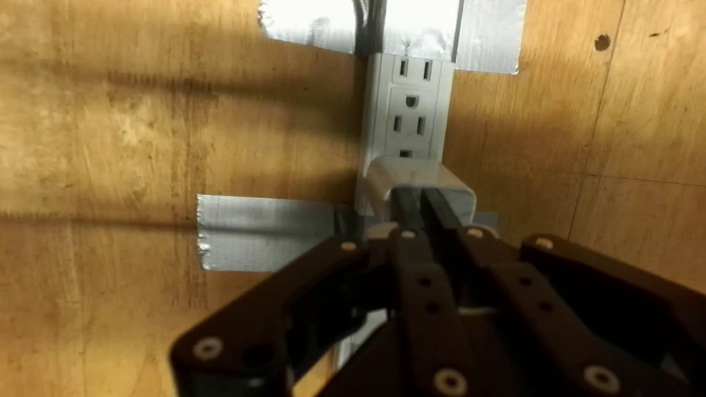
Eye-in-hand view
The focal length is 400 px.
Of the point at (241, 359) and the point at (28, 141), the point at (28, 141) is lower.
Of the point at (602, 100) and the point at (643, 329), the point at (643, 329) is higher.
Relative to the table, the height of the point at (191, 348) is 17 cm.
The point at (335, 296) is 14 cm above the table.
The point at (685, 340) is 18 cm above the table.
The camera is 24 cm above the table.
